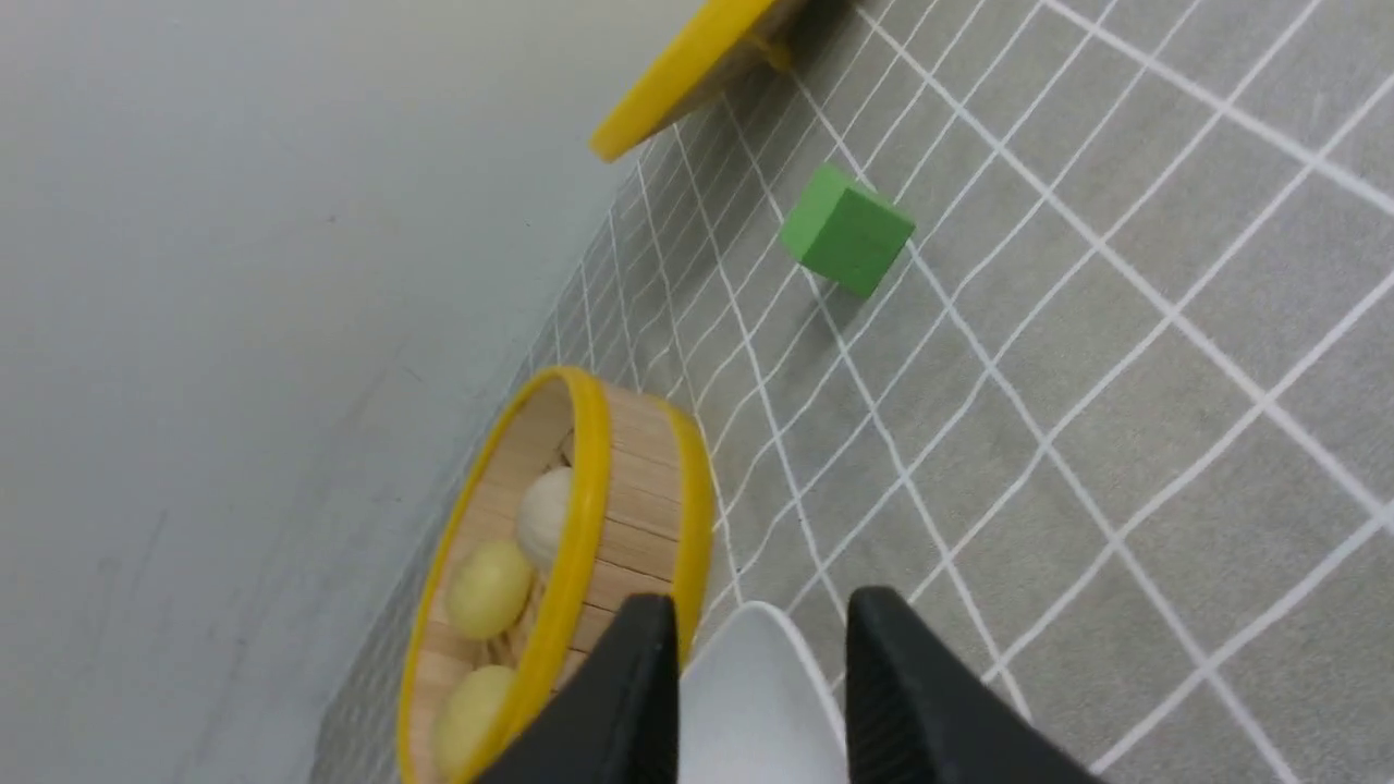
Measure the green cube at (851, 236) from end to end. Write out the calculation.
Real span ≈ 4.7 cm
Edges: (797, 202), (892, 262)
Apparent span = √((892 - 797)² + (262 - 202)²) = 112 px
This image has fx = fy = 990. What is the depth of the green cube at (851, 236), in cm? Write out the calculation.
Depth = focal length · real span / apparent span = 990 · 4.7 / 112 = 41.5 cm
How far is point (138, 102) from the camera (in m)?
0.744
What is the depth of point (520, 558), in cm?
55.7
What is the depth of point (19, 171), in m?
0.758
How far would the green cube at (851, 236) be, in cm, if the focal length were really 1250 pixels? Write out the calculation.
Depth = focal length · real span / apparent span = 1250 · 4.7 / 112 = 52.5 cm
